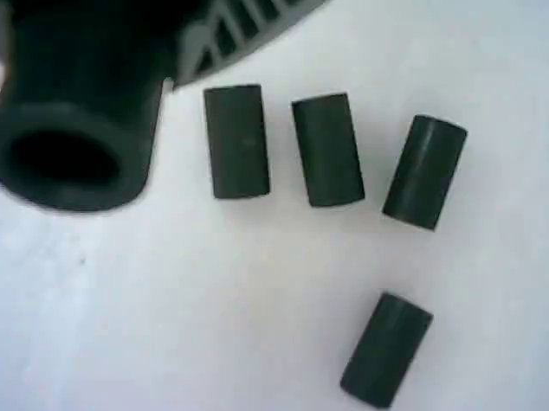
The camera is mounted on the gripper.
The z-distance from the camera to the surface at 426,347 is 26.4 centimetres.
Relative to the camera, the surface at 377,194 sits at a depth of 27.7 centimetres.
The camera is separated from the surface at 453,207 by 27.4 centimetres.
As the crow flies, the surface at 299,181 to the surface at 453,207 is 11.1 centimetres.
